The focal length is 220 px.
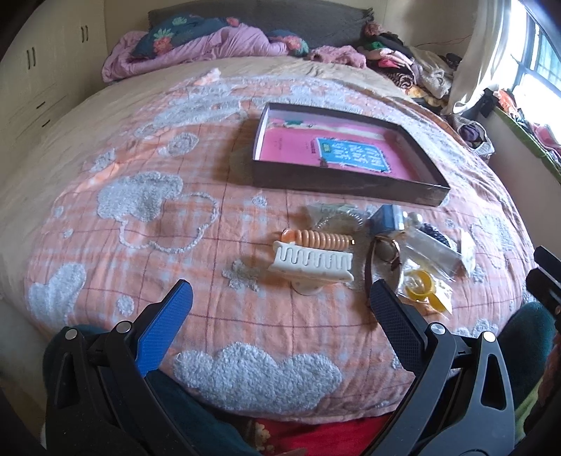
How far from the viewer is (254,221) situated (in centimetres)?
23.8

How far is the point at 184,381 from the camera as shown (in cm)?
14.5

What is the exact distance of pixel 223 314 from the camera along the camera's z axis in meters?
0.177

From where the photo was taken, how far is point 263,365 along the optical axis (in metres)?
0.159

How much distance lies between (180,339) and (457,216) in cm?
41.8

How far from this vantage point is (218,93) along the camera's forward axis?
517 mm

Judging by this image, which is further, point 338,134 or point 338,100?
point 338,100

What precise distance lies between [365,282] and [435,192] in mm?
189

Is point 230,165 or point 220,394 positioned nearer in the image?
point 220,394

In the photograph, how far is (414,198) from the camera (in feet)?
0.898

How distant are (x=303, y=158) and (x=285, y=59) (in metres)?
1.179

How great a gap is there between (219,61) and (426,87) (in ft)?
5.099

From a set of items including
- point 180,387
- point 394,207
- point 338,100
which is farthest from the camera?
point 338,100

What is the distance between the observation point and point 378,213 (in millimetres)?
230

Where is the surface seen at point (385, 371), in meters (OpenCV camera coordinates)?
(0.106, 0.148, 0.160)

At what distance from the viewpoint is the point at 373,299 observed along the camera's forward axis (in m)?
0.104

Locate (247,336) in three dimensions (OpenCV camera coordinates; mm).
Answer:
(-29, 98, 169)
